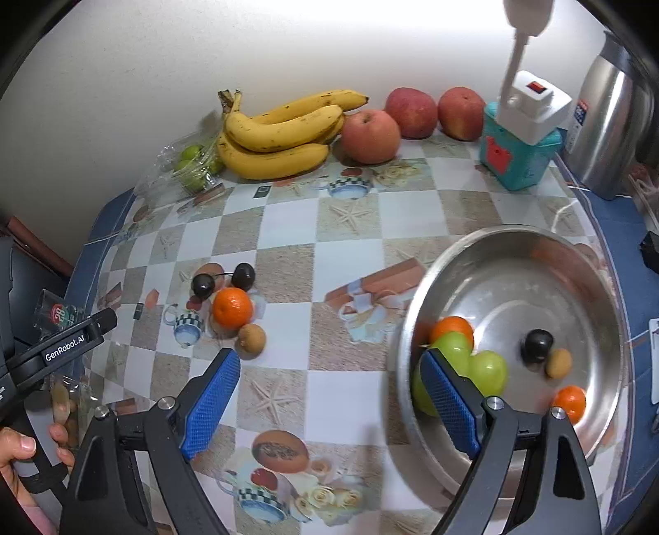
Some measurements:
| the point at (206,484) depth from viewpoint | 0.169m |
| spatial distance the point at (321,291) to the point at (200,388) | 0.161m |
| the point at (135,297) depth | 0.297m |
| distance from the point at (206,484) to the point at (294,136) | 0.400m |
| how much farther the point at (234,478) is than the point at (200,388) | 0.092m |
